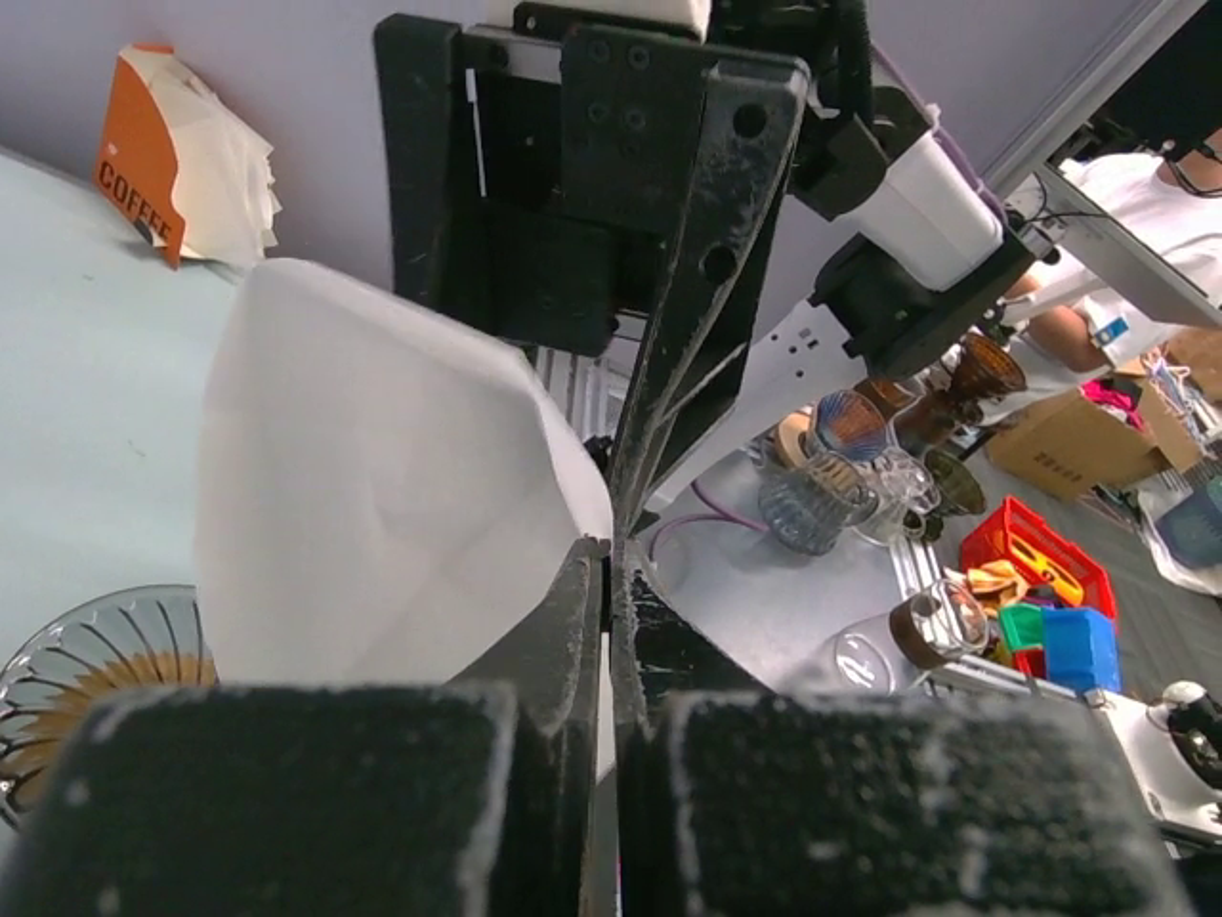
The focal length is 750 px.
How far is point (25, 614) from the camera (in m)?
0.462
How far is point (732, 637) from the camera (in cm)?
74.4
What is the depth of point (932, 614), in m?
0.746
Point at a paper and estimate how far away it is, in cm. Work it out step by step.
Location: (184, 170)
Endpoints: (130, 218), (230, 113)
Size in pixels = √((230 − 130)² + (218 − 113)²) = 145 px
Physical size ≈ 13.4 cm
Depth = focal length × physical size / size in pixels = 750 × 13.4 / 145 = 69.3 cm
